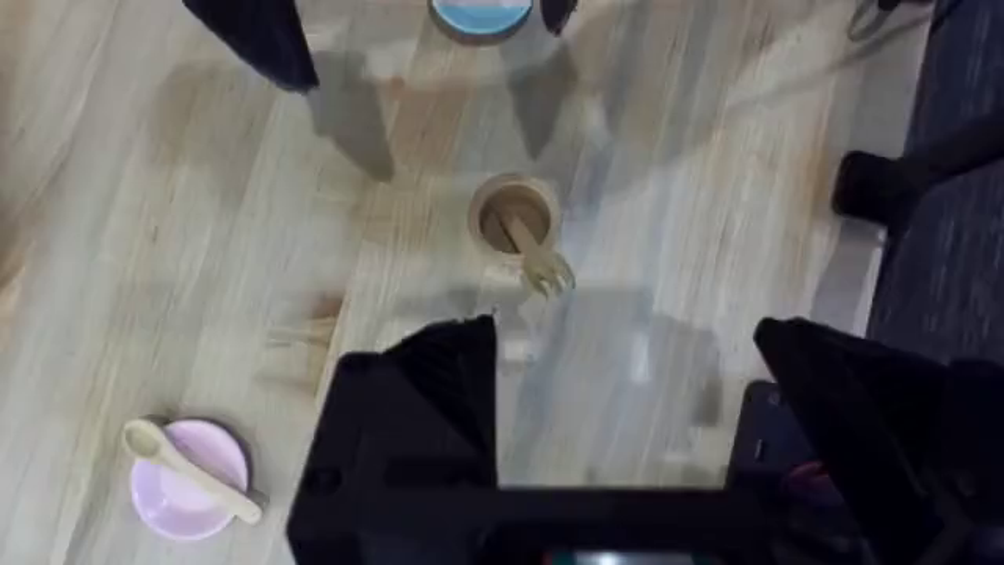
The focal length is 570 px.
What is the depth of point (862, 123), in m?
0.408
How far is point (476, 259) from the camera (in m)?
0.403
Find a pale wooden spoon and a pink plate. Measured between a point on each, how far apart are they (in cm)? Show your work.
Pale wooden spoon: pixel (148, 444), depth ≈ 37.9 cm
Pink plate: pixel (179, 510), depth ≈ 38.5 cm
Difference across the image ≈ 4.9 cm
Depth difference = 38.5 - 37.9 = 0.6 cm
Straight-line distance = sqrt(difference across the image^2 + depth difference^2) = sqrt(4.9^2 + 0.6^2) = 4.9 cm
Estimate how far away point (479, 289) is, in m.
0.401
